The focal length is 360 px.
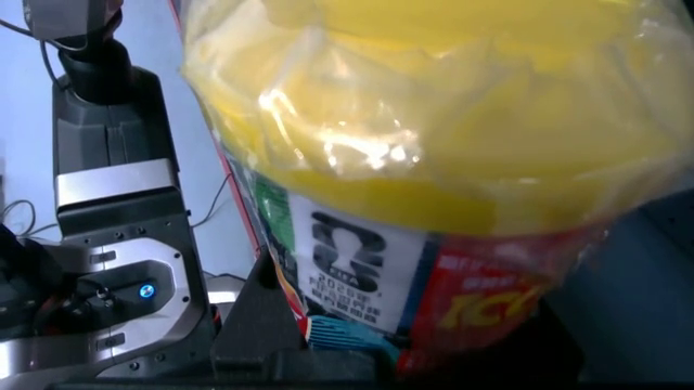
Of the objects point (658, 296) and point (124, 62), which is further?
point (124, 62)

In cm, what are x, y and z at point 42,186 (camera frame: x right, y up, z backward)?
(-130.6, 3.5, -152.2)

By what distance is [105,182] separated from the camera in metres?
0.465

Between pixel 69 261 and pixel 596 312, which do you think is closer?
pixel 596 312

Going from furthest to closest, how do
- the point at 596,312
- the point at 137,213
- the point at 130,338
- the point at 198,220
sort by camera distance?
1. the point at 198,220
2. the point at 137,213
3. the point at 130,338
4. the point at 596,312

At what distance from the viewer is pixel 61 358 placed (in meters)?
0.340

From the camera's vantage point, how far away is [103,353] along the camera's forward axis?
1.190 feet

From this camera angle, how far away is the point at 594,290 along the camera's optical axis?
318 mm

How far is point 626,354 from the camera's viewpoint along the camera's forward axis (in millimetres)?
283

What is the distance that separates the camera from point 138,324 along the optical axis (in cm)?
38.7

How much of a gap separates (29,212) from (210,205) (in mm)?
809

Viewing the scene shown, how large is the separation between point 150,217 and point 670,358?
0.570 meters

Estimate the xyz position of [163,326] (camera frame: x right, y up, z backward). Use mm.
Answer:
(-200, -146, -389)

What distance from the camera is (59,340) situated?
345 mm

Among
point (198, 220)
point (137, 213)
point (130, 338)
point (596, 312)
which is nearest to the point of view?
point (596, 312)

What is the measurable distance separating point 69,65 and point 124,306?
1.092 ft

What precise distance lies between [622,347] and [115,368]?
47.3 centimetres

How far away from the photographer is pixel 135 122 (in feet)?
1.731

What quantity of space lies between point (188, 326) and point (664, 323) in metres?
0.459

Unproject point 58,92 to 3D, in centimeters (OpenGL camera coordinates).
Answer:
(-42.7, 15.3, -52.3)

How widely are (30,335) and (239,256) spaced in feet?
3.017

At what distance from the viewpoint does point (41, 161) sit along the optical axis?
5.195ft
